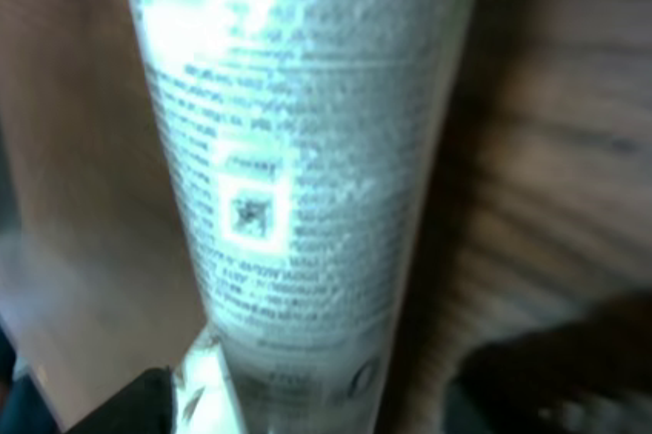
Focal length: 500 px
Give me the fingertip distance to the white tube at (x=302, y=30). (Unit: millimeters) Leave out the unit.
69

